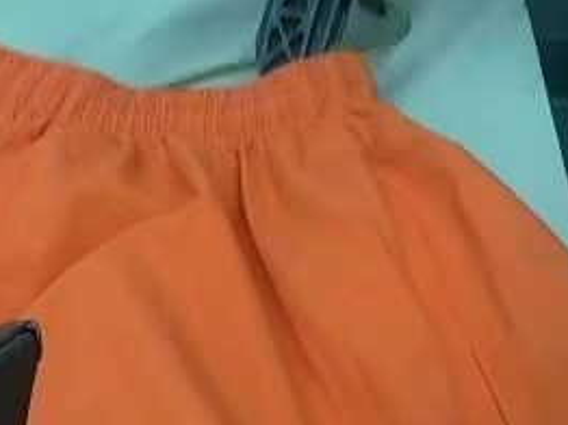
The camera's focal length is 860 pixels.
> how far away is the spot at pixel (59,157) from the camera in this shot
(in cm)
34.5 centimeters.
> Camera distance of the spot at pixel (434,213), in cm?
28.3 centimeters.
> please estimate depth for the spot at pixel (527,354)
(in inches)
9.7 inches.
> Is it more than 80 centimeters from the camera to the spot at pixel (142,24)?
No.
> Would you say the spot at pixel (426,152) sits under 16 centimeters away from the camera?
No.
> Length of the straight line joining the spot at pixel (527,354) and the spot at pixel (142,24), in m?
0.294 meters.
